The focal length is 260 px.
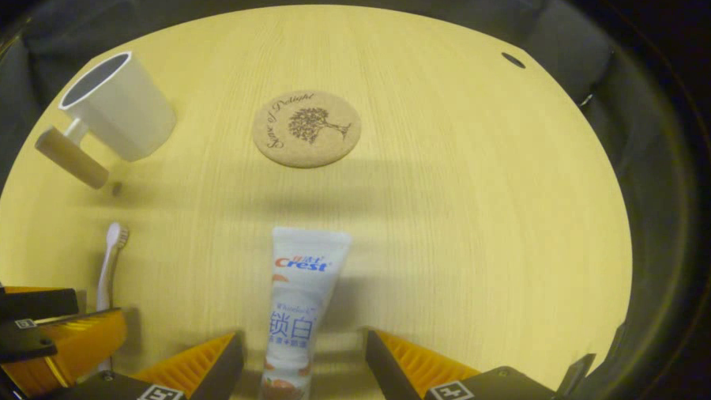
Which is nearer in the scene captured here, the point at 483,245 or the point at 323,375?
the point at 323,375

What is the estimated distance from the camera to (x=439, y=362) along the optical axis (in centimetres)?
9.7

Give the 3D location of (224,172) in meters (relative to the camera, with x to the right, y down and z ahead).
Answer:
(-0.098, -0.026, 0.174)

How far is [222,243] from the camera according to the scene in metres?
0.152

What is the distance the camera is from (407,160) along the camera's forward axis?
0.200 meters

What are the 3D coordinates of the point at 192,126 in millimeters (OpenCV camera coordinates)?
(-144, -81, 189)

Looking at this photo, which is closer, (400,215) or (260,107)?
(400,215)

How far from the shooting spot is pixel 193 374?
69 mm

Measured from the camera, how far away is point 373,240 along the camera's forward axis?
6.62 inches

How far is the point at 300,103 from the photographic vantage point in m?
0.208

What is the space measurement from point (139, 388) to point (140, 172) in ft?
0.656

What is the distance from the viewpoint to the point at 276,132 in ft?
0.626

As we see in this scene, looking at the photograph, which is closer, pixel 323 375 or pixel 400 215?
pixel 323 375

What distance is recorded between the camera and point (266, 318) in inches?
5.39

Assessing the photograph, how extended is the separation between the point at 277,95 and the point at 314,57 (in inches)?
3.51

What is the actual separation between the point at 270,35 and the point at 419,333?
422 millimetres

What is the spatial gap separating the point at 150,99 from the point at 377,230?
0.701 ft

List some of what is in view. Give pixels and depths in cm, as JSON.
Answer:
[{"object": "cup", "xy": [119, 105], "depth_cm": 11.1}, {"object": "toothpaste tube", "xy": [295, 320], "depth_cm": 11.5}, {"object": "round cork coaster", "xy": [306, 129], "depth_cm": 19.7}, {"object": "toothbrush", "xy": [109, 261], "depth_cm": 11.8}]
